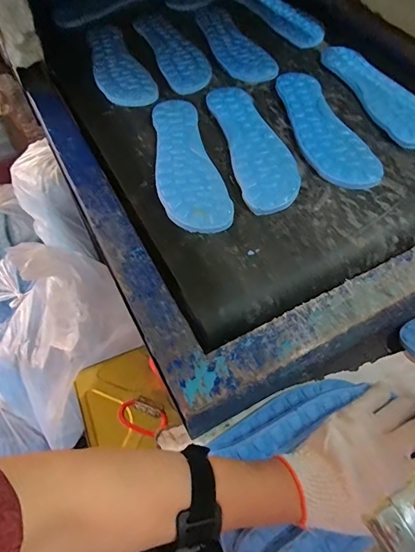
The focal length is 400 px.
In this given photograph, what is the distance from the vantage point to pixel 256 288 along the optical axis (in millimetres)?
423

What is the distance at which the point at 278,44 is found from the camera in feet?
2.246

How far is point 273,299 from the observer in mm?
420

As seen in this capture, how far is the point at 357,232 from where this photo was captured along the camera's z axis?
456mm

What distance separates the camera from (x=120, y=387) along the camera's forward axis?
29.74 inches

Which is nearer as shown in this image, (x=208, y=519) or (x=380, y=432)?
(x=208, y=519)

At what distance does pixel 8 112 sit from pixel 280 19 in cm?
89.9

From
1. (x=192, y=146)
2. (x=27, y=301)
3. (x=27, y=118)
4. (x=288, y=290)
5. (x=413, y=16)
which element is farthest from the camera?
(x=27, y=118)

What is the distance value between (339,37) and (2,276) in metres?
0.946

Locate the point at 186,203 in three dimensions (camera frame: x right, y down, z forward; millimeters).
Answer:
(-25, -86, 467)

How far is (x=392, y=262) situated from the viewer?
42.0 centimetres

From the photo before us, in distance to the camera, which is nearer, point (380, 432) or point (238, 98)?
point (380, 432)

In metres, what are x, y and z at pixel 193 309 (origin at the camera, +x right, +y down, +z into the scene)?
(-0.015, 0.036, 0.422)

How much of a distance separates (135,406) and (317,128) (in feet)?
1.818

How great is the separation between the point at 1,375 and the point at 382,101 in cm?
86.5

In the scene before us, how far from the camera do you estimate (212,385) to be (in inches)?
13.93

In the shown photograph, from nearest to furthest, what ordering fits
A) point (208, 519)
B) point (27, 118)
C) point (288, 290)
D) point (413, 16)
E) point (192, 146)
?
point (208, 519), point (288, 290), point (192, 146), point (413, 16), point (27, 118)

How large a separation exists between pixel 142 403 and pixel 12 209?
713mm

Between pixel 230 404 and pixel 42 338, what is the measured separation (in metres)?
0.539

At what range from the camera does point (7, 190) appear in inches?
45.30

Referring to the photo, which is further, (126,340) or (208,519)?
(126,340)

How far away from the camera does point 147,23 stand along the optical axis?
0.717 metres

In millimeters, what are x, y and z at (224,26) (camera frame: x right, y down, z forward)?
(30, -441, 702)
